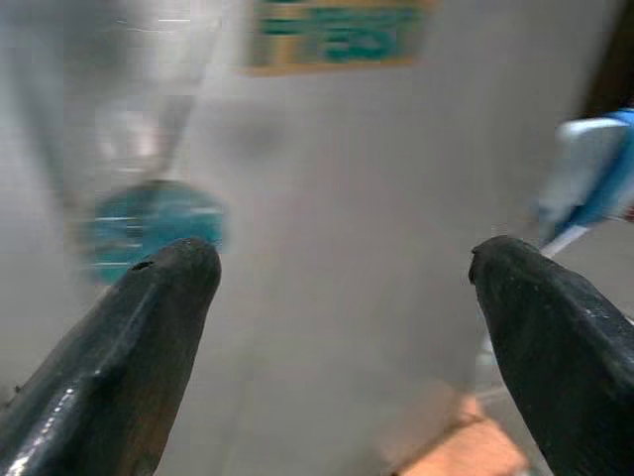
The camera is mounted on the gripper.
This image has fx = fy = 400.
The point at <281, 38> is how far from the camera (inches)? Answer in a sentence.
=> The range from the camera to the point at <281, 38> is 8.8 in.
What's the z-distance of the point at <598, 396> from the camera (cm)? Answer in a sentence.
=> Seen from the camera, the point at <598, 396> lies at a depth of 6.0 cm.
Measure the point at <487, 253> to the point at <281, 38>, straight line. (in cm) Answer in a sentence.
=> The distance of the point at <487, 253> from the point at <281, 38> is about 18.1 cm.
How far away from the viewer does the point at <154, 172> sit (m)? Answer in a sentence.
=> The camera sees the point at <154, 172> at a depth of 0.218 m.
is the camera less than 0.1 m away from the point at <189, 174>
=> no
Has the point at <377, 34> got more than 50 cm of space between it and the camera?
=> no
